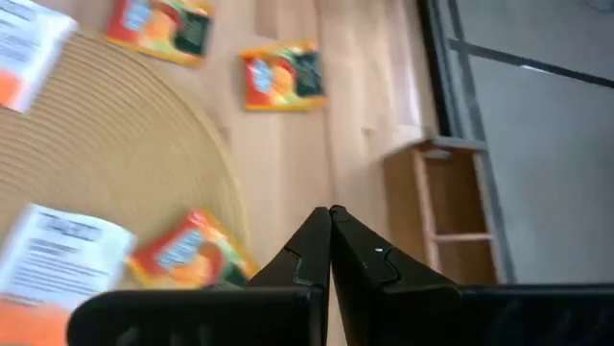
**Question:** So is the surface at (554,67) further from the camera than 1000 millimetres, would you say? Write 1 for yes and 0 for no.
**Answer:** 1

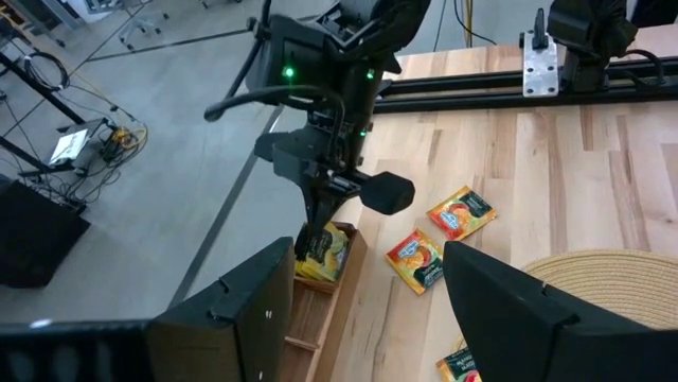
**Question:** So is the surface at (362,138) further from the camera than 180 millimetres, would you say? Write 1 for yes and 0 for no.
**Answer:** 1

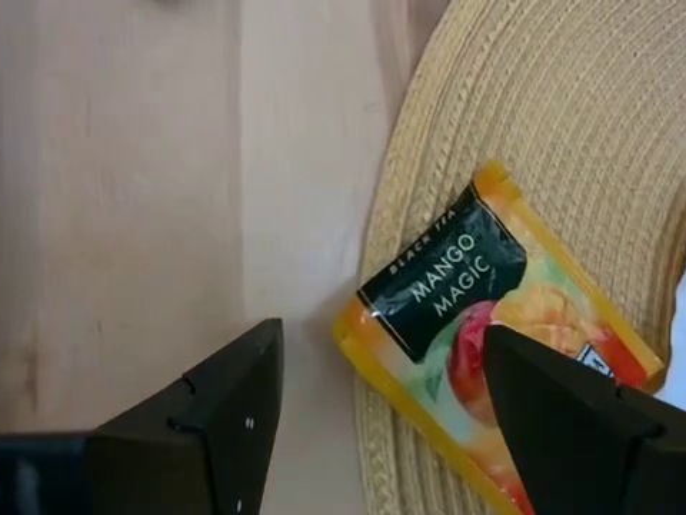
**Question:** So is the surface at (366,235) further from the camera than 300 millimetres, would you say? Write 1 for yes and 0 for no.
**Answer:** 0

